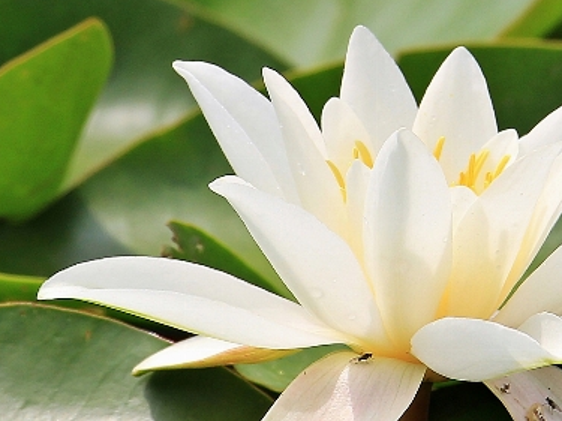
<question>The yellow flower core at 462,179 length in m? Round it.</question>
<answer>Approximately 0.03m.</answer>
